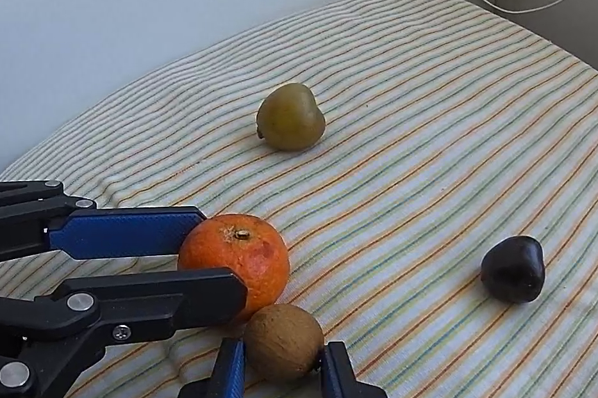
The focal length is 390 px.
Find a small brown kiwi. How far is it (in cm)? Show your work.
Location: (282, 342)
Edges: (267, 380), (296, 306)
Apparent span = √((296 - 267)² + (380 - 306)²) = 79 px
Physical span ≈ 2.5 cm
Depth = focal length · physical span / apparent span = 390 · 2.5 / 79 = 12.3 cm
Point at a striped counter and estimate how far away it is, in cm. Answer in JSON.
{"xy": [436, 156], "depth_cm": 17.4}
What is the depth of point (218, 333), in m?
0.14
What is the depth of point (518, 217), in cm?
14.9
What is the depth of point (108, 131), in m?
0.23
